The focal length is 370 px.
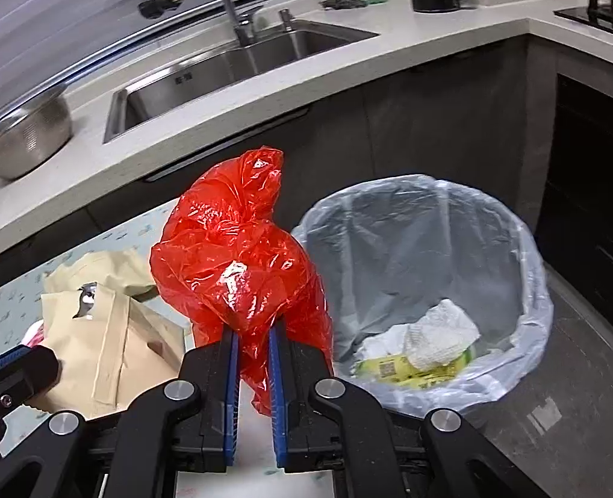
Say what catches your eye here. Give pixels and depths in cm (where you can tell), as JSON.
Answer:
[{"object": "yellow wrapper", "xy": [394, 368], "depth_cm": 44.2}, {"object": "lined trash bin", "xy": [531, 255], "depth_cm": 29.5}, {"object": "crumpled red plastic bag", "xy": [241, 253]}]

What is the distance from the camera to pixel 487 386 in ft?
0.752

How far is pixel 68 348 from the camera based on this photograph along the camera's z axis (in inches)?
5.80

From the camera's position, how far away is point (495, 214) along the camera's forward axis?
345 millimetres

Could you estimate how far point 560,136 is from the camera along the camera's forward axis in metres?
0.762

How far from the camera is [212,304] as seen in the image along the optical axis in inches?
4.80

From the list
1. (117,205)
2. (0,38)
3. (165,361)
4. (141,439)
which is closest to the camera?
(141,439)

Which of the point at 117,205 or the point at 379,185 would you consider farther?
the point at 117,205

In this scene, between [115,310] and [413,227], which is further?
[413,227]

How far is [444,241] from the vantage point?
419 mm

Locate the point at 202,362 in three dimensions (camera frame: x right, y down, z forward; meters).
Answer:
(-0.026, 0.030, 0.091)

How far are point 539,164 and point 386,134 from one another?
54.2 centimetres

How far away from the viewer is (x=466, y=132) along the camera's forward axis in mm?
769

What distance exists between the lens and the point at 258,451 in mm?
233

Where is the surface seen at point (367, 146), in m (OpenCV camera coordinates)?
(0.116, -0.190, 0.676)

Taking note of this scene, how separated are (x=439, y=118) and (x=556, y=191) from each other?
46.2cm

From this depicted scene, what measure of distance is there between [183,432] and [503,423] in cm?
101.4
